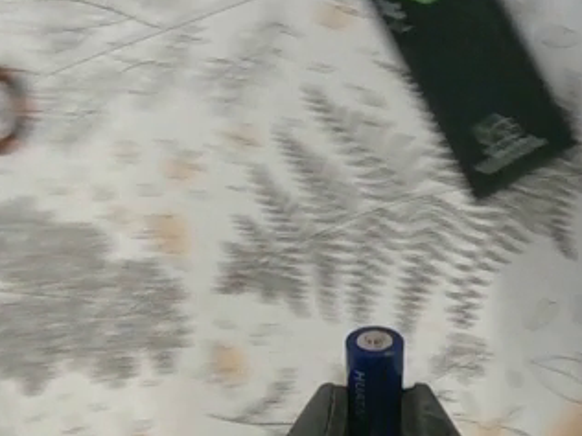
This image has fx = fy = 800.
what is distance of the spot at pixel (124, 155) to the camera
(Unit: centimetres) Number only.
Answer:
34.8
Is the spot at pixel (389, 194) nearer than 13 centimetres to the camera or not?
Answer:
no
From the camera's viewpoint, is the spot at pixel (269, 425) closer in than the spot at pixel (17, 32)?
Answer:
yes
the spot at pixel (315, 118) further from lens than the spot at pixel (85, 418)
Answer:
no
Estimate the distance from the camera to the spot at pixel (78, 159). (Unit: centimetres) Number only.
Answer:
36.0
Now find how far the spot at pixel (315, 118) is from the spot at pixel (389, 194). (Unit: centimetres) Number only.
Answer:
4.1
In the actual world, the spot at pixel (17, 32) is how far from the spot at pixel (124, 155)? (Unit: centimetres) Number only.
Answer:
8.0
